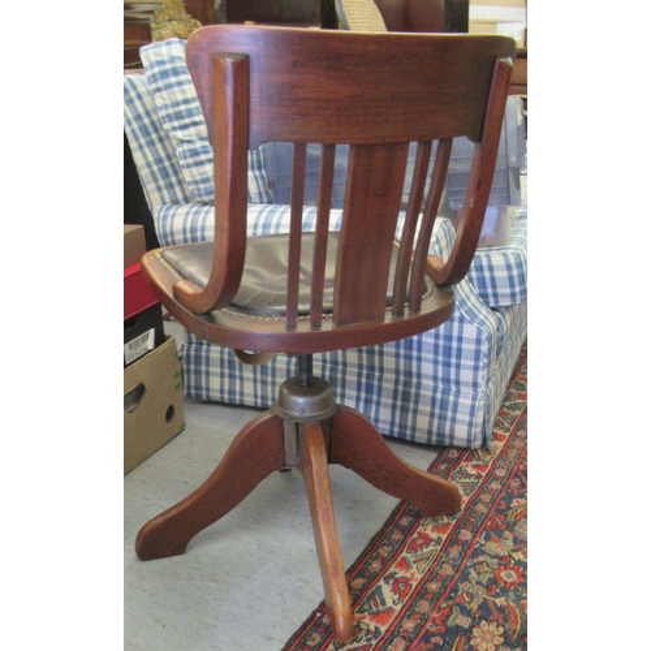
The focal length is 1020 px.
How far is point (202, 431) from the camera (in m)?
2.11
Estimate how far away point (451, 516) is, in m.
1.83
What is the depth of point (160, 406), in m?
2.01
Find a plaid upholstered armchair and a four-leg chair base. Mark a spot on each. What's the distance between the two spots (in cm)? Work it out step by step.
Plaid upholstered armchair: pixel (370, 375), depth ≈ 206.0 cm
Four-leg chair base: pixel (313, 465), depth ≈ 166.2 cm
Difference in the image plane ≈ 16.9 cm
Depth difference = 206.0 - 166.2 = 39.8 cm
Total distance = sqrt(difference in the image plane^2 + depth difference^2) = sqrt(16.9^2 + 39.8^2) = 43.2 cm
